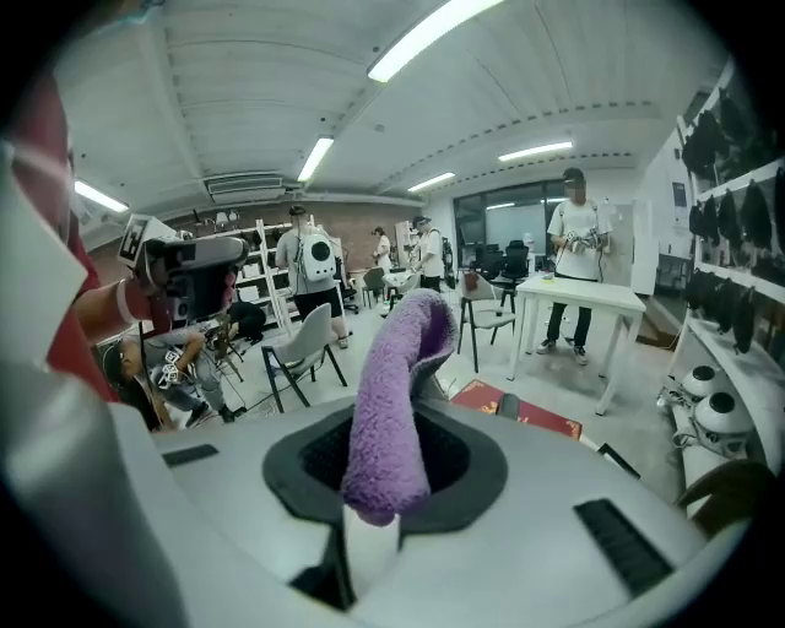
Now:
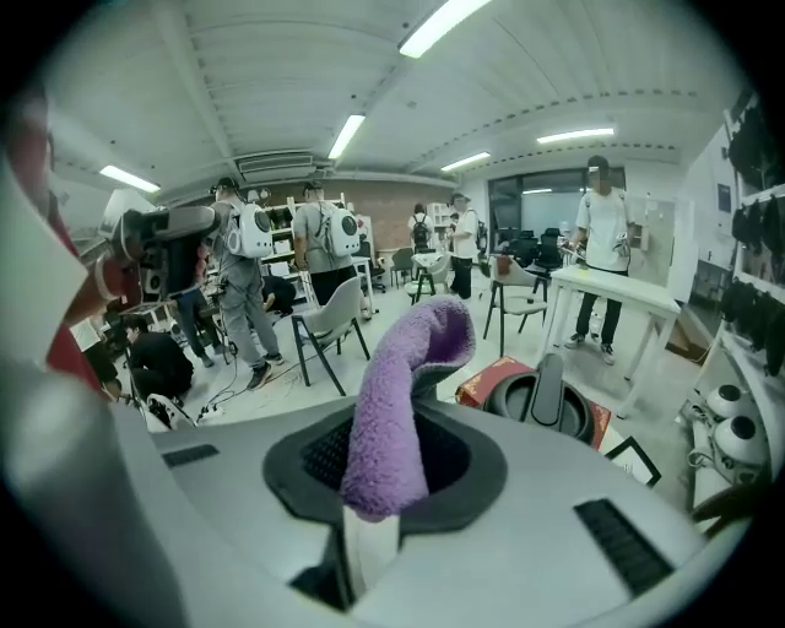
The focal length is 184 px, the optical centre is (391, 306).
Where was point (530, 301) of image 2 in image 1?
[499, 313]
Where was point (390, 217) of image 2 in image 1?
[360, 238]
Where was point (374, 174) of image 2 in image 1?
[343, 196]
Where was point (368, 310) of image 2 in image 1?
[342, 333]
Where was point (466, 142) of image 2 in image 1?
[432, 163]
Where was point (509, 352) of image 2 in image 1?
[483, 364]
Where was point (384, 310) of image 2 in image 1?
[358, 332]
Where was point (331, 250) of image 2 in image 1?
[305, 274]
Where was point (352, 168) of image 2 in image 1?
[321, 190]
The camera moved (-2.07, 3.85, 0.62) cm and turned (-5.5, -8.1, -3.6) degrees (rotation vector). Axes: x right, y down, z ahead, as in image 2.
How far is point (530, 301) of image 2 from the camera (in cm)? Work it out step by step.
Match in image 1: (499, 313)
Lens distortion: too large to triangulate
Estimated depth ≈ 134.6 cm
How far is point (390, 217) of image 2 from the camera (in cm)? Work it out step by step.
Match in image 1: (360, 238)
Lens distortion: small
With the camera's turn undone = (360, 238) rotated by (5.5, 8.1, 3.6) degrees = (391, 217)
Shift in x = 391 - 390 = 1 px, too small to triangulate
Estimated depth ≈ 453.5 cm
